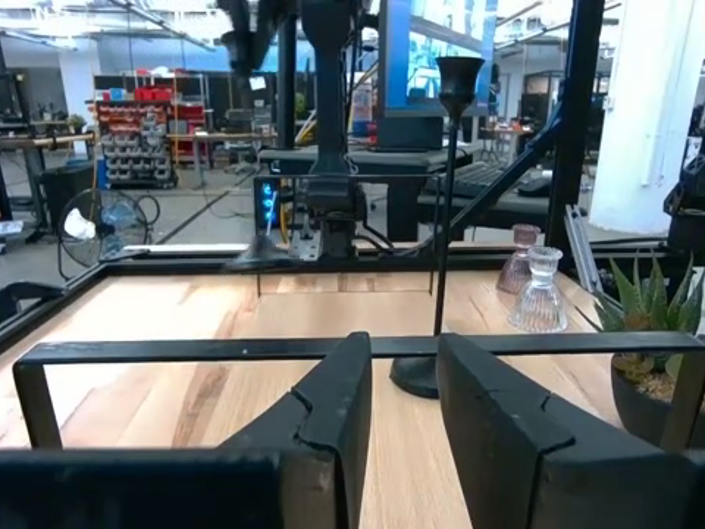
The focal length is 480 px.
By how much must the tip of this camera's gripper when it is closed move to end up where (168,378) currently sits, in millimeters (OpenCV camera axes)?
(-168, 76, 293)

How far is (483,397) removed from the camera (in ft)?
0.25

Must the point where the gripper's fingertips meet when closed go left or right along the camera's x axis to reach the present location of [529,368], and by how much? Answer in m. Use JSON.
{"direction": "right", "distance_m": 0.153}

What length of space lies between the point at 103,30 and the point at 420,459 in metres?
4.10

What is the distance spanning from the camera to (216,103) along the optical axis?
3.69m

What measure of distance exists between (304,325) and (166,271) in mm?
241

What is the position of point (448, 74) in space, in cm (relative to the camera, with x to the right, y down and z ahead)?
(6.6, -13.0, 32.3)

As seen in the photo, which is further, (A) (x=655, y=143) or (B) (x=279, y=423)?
(A) (x=655, y=143)

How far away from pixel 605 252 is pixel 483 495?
703 millimetres

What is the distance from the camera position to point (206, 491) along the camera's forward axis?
3.6 centimetres

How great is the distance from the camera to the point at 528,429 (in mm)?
63

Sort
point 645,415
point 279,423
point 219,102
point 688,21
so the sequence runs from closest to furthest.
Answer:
point 279,423, point 645,415, point 688,21, point 219,102

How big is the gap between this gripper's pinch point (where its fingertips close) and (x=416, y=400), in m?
0.30

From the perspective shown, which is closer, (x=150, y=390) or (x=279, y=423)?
(x=279, y=423)

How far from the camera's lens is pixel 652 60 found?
9.054 feet

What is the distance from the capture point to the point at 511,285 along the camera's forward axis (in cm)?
62.5

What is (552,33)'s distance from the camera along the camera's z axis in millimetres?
3379

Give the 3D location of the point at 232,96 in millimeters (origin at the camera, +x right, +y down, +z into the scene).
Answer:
(-926, -1300, 3686)

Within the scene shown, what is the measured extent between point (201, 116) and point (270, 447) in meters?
3.93

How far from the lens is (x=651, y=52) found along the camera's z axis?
2758mm

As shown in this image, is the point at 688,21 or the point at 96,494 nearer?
the point at 96,494

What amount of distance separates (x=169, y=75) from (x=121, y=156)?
2.315 ft

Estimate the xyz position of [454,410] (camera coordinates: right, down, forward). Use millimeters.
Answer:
(19, 28, 90)

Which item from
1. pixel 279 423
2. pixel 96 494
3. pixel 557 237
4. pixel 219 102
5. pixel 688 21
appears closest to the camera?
pixel 96 494

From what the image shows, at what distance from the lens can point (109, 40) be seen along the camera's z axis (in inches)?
139.72

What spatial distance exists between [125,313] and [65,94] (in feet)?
12.78

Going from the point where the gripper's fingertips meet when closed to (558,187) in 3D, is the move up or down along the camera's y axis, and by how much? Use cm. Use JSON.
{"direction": "up", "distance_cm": 13.6}
